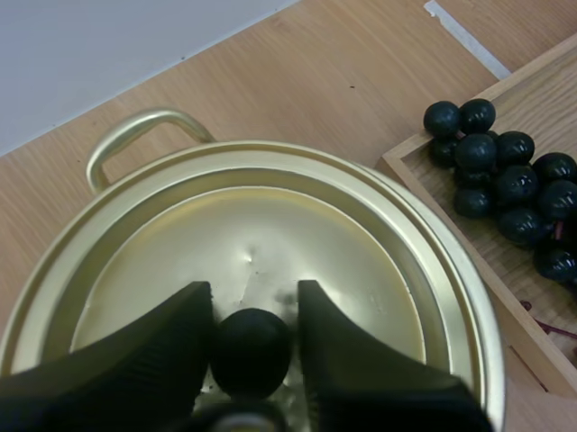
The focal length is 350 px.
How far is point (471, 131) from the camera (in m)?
0.200
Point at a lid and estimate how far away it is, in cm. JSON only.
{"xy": [253, 218], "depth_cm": 14.0}
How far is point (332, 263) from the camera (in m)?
0.138
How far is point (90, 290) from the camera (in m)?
0.130
